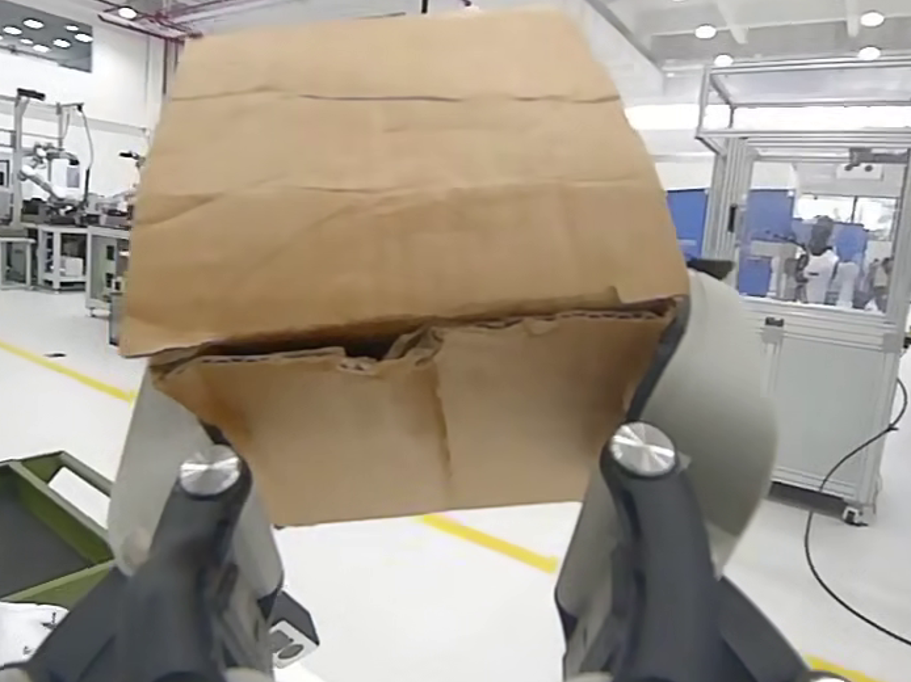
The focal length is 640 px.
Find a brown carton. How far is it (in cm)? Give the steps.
Location: (404, 264)
Endpoints: (126, 291), (676, 240)
Apparent span = √((676 - 126)² + (291 - 240)²) = 552 px
Physical span ≈ 8.3 cm
Depth = focal length · physical span / apparent span = 640 · 8.3 / 552 = 9.6 cm
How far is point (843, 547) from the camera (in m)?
2.612
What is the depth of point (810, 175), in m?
3.364
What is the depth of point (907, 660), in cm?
188.3
